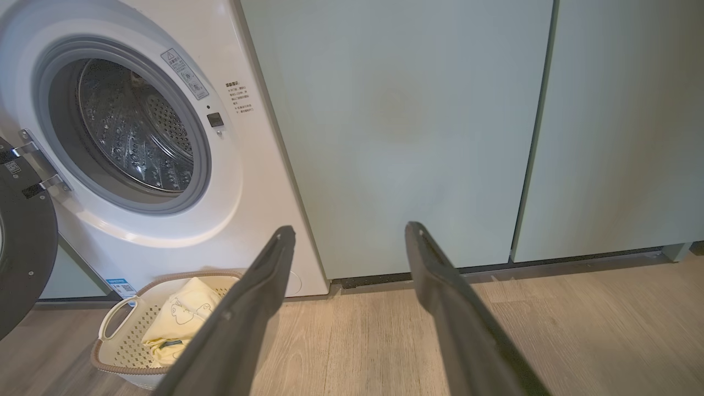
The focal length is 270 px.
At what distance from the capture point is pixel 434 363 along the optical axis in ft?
1.724

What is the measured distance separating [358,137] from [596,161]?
428mm

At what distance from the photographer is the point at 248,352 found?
0.215ft

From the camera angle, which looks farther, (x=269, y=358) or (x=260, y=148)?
(x=269, y=358)

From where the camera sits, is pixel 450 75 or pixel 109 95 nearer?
pixel 450 75

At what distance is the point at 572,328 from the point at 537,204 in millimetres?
273

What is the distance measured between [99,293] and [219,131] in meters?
0.668

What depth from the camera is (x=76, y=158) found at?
1.692 feet

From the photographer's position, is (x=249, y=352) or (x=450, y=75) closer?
(x=249, y=352)

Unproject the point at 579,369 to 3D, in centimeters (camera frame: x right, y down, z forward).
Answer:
(42.3, 31.4, 46.6)

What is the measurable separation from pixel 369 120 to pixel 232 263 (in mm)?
456

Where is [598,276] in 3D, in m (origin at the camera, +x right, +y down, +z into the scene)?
(0.602, 0.189, 0.622)

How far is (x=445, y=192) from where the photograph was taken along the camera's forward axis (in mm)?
503

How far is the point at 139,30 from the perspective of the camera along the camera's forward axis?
1.245ft

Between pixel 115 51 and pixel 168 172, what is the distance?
0.242 m

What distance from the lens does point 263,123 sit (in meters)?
0.437

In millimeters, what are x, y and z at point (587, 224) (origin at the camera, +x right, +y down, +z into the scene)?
(492, 54, 536)

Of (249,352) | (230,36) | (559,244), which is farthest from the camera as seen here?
(559,244)

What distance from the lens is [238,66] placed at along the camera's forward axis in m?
0.391

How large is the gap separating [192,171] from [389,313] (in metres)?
0.539

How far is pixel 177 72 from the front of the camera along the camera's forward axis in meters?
0.414

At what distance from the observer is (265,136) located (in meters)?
0.448

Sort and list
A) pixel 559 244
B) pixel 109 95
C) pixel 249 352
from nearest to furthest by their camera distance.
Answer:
pixel 249 352
pixel 109 95
pixel 559 244
